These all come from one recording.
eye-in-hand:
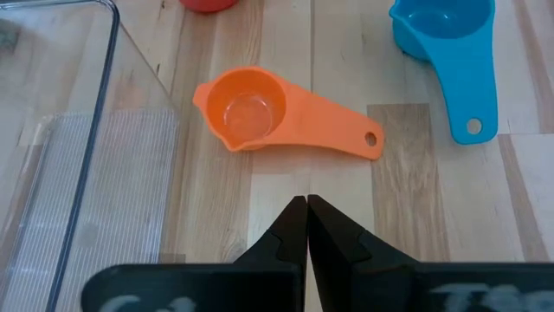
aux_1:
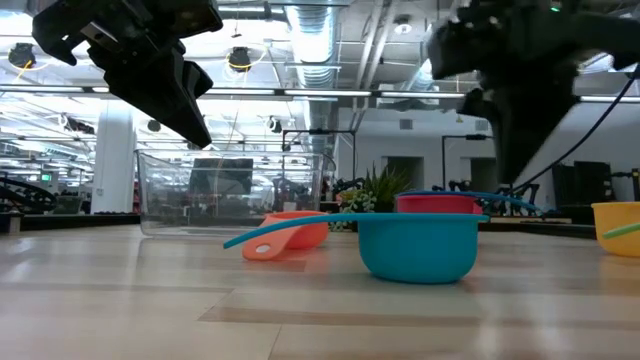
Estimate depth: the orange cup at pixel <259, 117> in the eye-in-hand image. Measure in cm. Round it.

22 centimetres

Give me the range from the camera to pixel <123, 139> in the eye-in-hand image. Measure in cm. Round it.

23 centimetres

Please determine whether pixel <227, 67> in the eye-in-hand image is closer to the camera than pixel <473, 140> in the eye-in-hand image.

No

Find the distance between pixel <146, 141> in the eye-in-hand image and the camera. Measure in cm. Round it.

23 centimetres

